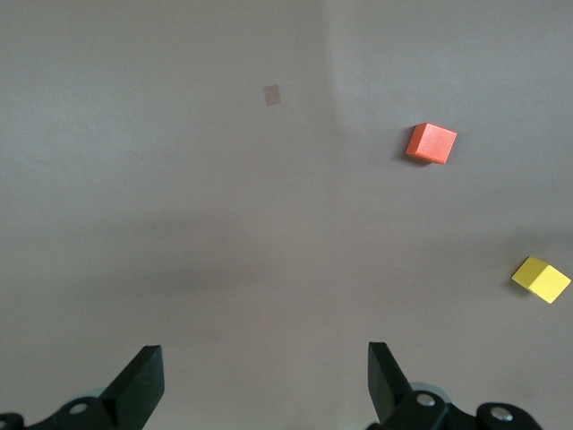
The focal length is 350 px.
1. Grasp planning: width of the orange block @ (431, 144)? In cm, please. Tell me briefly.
For the orange block @ (431, 144), the width is 6.4 cm.
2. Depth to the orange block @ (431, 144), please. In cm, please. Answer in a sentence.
Relative to the camera, the orange block @ (431, 144) sits at a depth of 51.8 cm.
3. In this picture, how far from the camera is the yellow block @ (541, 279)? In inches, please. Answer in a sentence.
In this image, the depth of the yellow block @ (541, 279) is roughly 22.0 in.
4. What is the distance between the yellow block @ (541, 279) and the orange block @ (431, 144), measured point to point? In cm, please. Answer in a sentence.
The vector from the yellow block @ (541, 279) to the orange block @ (431, 144) has a length of 29.1 cm.
